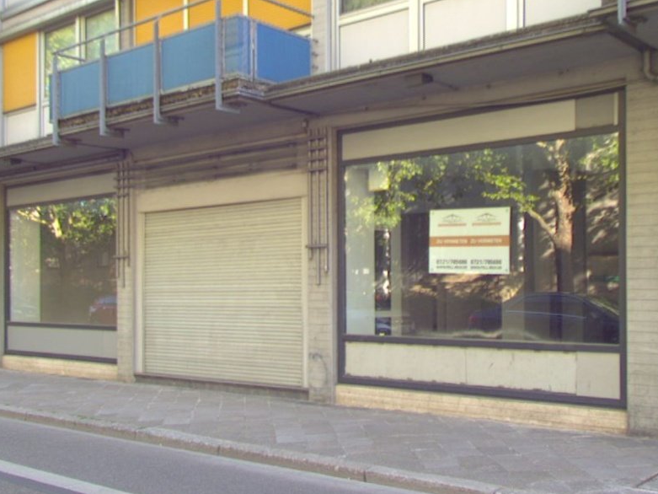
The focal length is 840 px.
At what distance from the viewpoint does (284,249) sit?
11.0 metres

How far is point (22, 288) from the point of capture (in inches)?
620

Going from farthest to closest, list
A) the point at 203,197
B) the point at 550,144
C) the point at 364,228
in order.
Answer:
the point at 203,197, the point at 364,228, the point at 550,144

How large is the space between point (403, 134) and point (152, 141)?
4.16 metres

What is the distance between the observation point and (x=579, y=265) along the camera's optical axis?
54.0 ft

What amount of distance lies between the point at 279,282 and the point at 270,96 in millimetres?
2519

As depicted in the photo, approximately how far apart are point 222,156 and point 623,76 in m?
5.61

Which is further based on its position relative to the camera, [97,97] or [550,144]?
[97,97]

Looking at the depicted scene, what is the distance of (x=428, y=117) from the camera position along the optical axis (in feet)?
31.8

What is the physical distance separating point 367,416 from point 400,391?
49 cm

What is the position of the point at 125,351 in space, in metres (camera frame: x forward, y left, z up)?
(12.95, 3.18, -1.59)

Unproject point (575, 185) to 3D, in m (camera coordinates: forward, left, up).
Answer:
(15.72, -4.53, 1.10)

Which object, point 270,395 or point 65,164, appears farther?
point 65,164

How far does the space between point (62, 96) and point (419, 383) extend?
637 centimetres

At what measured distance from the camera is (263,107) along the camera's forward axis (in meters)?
10.2

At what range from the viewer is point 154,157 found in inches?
499

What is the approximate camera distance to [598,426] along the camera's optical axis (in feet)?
27.4

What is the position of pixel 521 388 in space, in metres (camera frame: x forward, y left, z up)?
(8.87, -2.01, -1.44)

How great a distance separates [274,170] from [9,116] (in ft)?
22.6

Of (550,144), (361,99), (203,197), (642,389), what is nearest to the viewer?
(642,389)

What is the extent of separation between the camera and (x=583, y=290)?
16412 millimetres

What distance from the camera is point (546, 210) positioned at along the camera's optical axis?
15107 millimetres

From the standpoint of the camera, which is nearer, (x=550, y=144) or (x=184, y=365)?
(x=550, y=144)
